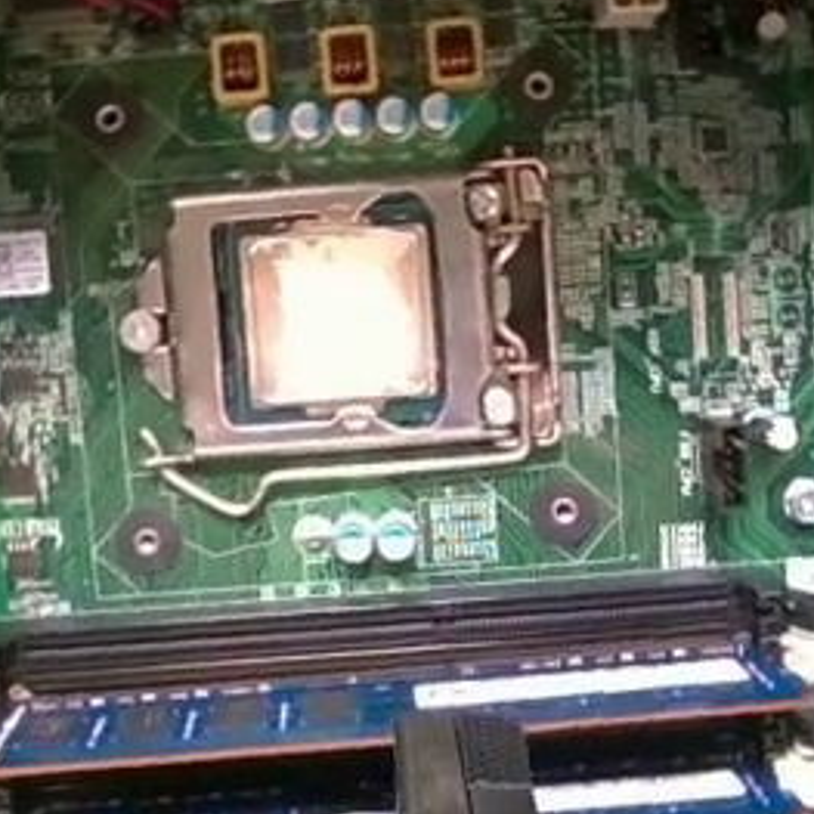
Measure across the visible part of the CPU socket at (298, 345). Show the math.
Real size ≈ 7.2 cm
Endpoints: (144, 363), (553, 316)
Size in the image = √((553 - 144)² + (363 - 316)²) = 412 px
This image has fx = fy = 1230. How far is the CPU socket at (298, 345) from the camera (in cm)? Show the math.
Distance from the camera = focal length × real size / size in the image = 1230 × 7.2 / 412 = 21.5 cm
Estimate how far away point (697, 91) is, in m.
0.214
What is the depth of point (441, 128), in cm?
20.8
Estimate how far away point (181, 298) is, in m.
0.213
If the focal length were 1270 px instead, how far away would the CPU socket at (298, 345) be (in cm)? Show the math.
Distance from the camera = focal length × real size / size in the image = 1270 × 7.2 / 412 = 22.2 cm
